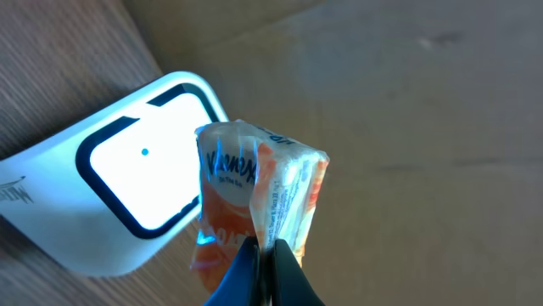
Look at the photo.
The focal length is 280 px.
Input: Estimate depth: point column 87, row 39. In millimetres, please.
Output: 202 millimetres
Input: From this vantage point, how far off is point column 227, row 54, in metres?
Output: 0.241 metres
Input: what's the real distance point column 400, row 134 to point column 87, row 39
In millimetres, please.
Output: 250 millimetres
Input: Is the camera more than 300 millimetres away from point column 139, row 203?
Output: no
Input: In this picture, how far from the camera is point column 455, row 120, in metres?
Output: 0.195 metres
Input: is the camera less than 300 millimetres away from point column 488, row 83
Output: yes
